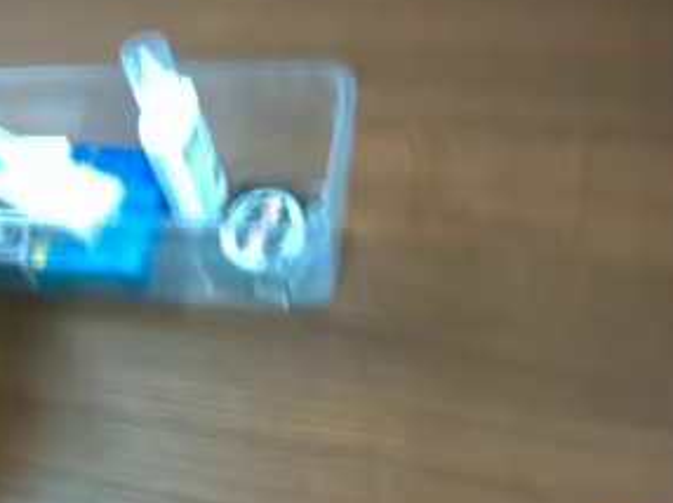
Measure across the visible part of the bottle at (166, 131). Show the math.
Real size ~ 4.2 cm
Edge pixels: (143, 140), (203, 119)
Size in the image = sqrt((203 - 143)**2 + (140 - 119)**2) = 64 px
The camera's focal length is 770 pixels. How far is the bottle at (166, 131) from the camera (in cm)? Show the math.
Distance = focal length * real size / size in the image = 770 * 4.2 / 64 = 50.5 cm
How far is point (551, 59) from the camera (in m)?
0.583
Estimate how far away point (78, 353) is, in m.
0.510
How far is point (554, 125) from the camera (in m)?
0.544
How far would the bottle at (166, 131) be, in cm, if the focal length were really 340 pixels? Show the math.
Distance = focal length * real size / size in the image = 340 * 4.2 / 64 = 22.3 cm
